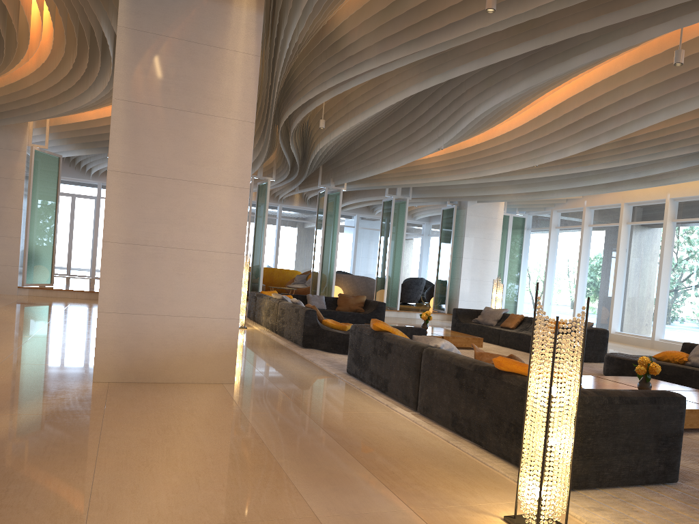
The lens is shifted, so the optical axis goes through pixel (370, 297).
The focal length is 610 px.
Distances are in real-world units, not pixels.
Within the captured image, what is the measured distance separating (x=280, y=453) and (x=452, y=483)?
108 centimetres

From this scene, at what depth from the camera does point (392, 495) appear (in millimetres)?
3228

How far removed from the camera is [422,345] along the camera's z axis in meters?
5.27

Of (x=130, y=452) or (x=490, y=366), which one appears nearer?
(x=130, y=452)

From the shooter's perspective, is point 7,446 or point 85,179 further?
point 85,179

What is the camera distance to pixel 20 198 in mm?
13647

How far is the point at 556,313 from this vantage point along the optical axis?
17.7 meters

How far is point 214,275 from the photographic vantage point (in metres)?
5.70

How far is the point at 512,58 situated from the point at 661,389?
4.07 metres

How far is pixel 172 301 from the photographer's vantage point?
557 centimetres

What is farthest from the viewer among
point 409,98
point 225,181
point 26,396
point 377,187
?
point 377,187

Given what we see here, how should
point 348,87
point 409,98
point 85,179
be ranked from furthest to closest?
point 85,179 → point 409,98 → point 348,87

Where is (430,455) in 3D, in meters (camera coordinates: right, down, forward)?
(0.40, 1.05, 4.03)

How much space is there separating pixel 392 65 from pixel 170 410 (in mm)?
4548

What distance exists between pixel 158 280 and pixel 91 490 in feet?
9.36

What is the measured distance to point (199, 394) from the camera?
5.27 m

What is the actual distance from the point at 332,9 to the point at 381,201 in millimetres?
13738

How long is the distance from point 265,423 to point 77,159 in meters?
16.9

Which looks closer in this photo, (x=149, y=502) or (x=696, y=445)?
(x=149, y=502)

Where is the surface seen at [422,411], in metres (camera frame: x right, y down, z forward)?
(0.44, 0.96, 5.07)

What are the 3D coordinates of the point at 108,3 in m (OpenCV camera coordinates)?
(-2.68, -3.01, 6.21)

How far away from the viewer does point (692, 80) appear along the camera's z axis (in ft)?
22.8

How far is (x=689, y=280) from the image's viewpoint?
13.6 metres
